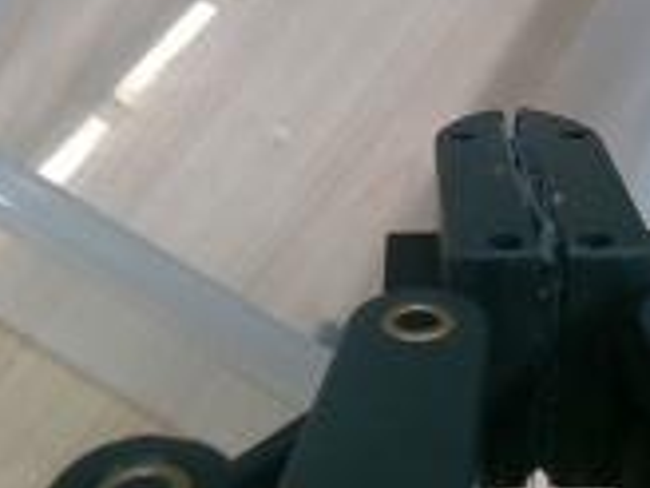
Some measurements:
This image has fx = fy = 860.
Pixel (57, 446) appears at a camera distance of 18.8 cm.
The picture puts pixel (560, 1) at a depth of 25.3 cm.
Looking through the camera, pixel (437, 315) is about 8.2 cm away.
Between pixel (568, 386) and pixel (457, 446), the one more in the foreground is pixel (457, 446).
